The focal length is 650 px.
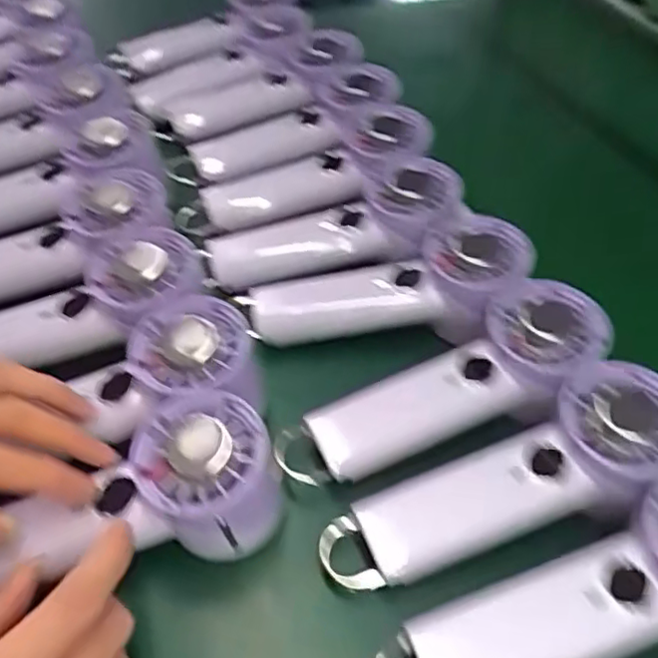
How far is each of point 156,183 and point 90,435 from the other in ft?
0.568

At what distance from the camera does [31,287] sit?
15.85 inches

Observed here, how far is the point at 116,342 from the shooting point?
0.376m

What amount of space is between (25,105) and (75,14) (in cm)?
11.1

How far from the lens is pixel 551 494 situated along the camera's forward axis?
1.056ft

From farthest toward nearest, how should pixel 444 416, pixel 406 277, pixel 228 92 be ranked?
pixel 228 92 → pixel 406 277 → pixel 444 416

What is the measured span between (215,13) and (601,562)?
59.1 cm

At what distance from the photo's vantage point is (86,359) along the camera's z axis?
38.2 cm

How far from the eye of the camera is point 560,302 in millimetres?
370

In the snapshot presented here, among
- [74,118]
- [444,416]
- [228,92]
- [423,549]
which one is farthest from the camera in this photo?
[228,92]

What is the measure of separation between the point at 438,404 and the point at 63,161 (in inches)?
12.29

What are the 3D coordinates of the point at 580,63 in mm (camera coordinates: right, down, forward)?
(189, -200, 488)

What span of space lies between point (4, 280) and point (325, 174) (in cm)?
22.6

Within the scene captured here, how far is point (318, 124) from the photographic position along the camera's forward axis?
51.3cm

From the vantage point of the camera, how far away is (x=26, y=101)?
1.693 ft

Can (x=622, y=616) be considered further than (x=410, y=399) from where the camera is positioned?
No

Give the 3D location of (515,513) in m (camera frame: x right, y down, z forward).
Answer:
(0.093, 0.092, 0.325)

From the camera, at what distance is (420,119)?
45.5 cm

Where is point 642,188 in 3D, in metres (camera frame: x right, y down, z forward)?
(0.392, -0.175, 0.813)

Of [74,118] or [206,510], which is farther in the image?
[74,118]

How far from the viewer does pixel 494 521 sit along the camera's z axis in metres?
0.327
